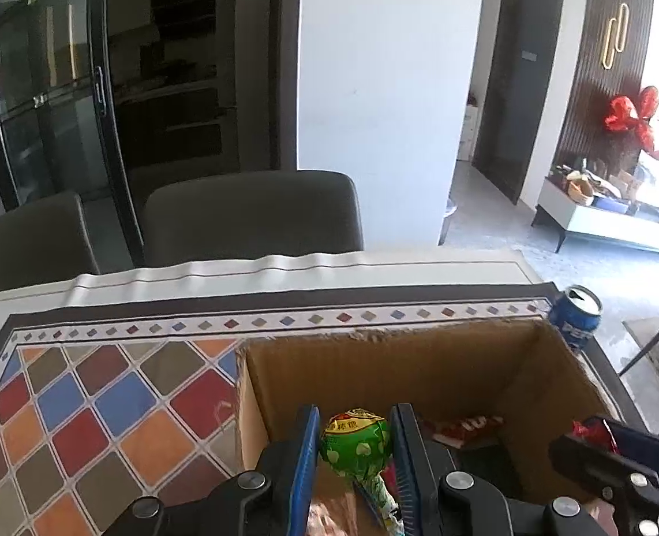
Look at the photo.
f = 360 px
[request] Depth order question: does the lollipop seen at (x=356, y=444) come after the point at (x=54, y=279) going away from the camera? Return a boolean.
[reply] False
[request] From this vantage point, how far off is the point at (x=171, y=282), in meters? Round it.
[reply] 0.51 meters.
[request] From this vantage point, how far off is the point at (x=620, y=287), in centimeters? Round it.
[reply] 176 centimeters.
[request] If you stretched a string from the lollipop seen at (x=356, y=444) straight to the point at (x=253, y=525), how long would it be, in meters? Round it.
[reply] 0.05 meters.
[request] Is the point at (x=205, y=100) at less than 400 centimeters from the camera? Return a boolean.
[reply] True
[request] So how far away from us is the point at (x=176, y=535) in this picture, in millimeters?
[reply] 58 millimeters.
